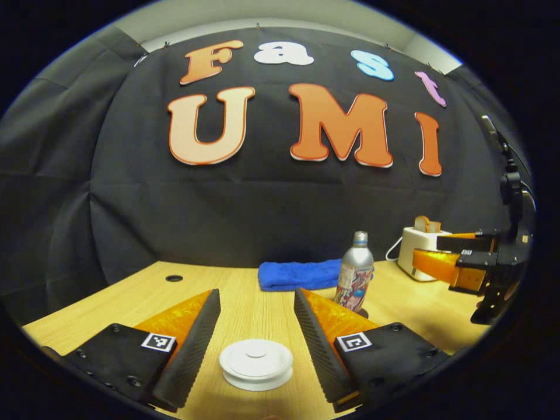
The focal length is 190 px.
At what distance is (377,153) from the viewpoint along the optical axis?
0.560 meters

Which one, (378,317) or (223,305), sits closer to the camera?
(378,317)

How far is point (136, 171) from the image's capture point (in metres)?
0.520

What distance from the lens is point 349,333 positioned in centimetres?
7.6

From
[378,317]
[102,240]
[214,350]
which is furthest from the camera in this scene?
[102,240]

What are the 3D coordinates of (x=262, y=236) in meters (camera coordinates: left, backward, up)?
(0.058, -0.612, -0.100)

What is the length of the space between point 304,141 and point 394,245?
0.556 meters

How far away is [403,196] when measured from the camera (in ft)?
1.918

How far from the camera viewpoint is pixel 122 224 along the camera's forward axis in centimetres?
51.7

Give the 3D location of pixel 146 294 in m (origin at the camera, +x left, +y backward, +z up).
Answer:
(0.344, -0.351, -0.258)

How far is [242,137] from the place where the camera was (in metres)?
0.549

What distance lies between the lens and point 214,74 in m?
0.500

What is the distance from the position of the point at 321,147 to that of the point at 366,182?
0.203m

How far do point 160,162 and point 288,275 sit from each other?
0.608 m

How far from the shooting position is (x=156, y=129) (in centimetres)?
51.3

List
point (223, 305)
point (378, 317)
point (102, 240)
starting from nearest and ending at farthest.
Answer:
point (378, 317) < point (223, 305) < point (102, 240)

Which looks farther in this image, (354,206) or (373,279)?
(354,206)

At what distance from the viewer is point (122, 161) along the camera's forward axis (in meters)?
0.490

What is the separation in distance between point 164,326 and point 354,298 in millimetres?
334

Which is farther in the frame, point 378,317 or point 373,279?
point 373,279

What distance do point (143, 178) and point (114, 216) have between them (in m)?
0.205

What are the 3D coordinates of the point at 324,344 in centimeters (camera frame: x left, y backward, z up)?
(-2.6, -7.0, -7.7)

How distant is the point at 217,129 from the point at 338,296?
63.3cm
